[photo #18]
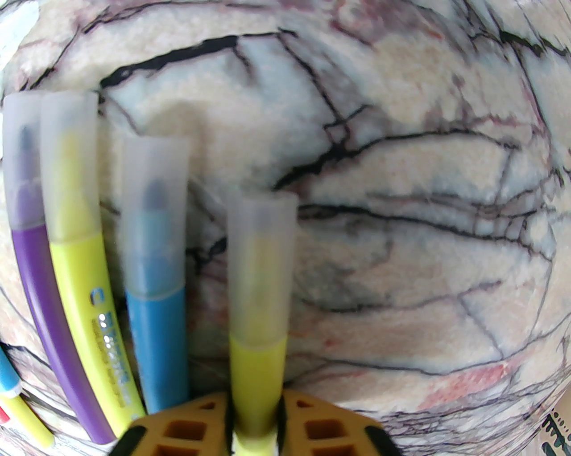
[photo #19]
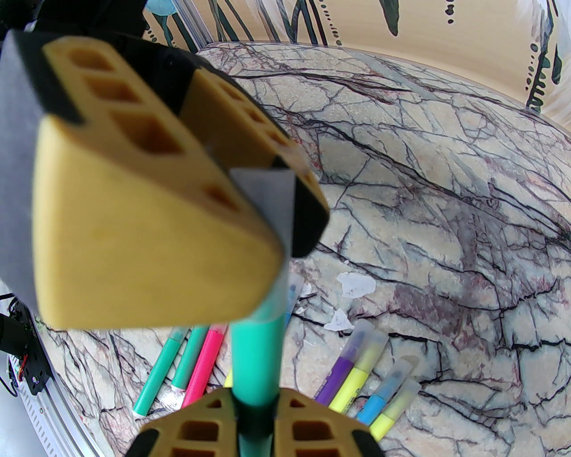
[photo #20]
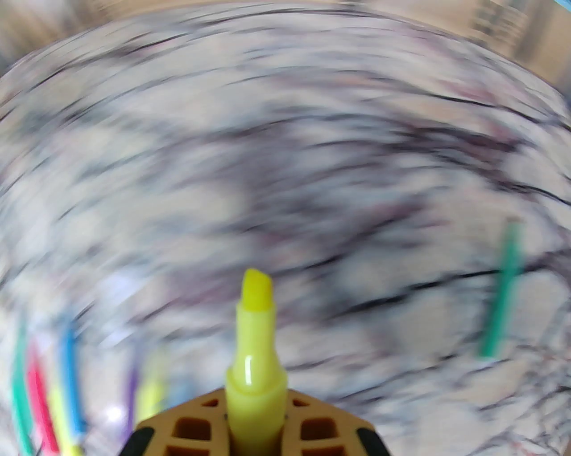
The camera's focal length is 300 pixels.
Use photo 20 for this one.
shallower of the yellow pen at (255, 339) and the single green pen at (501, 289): yellow pen
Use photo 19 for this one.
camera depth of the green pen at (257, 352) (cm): 6.9
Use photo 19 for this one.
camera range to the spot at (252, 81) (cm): 47.1
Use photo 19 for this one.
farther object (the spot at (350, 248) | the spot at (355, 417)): spot at (350, 248)
